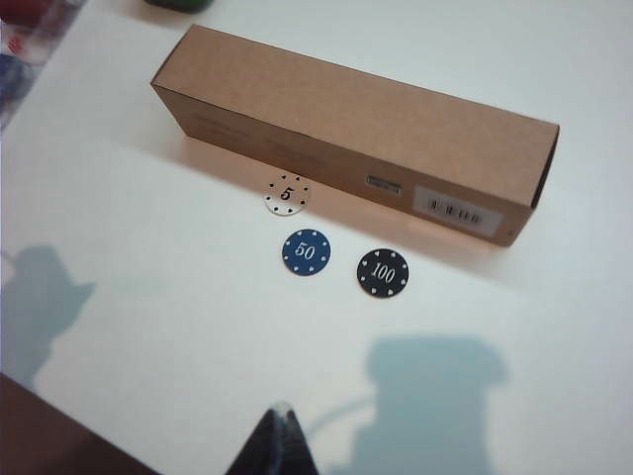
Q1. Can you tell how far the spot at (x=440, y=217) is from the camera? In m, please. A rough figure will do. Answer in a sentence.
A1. Measured from the camera, the spot at (x=440, y=217) is 0.33 m away.

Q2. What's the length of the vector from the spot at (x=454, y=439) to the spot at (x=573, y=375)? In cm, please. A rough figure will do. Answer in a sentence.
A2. The spot at (x=573, y=375) lies at a distance from the spot at (x=454, y=439) of about 9 cm.

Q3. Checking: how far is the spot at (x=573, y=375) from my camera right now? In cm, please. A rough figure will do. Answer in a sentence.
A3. In camera coordinates, the spot at (x=573, y=375) has a depth of 30 cm.

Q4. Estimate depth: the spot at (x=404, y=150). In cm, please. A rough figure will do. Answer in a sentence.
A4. The distance between the lens and the spot at (x=404, y=150) is 30 cm.

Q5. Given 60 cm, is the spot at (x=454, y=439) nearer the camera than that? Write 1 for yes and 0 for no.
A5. 1

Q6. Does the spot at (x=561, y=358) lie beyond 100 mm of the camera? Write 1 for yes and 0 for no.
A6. 1

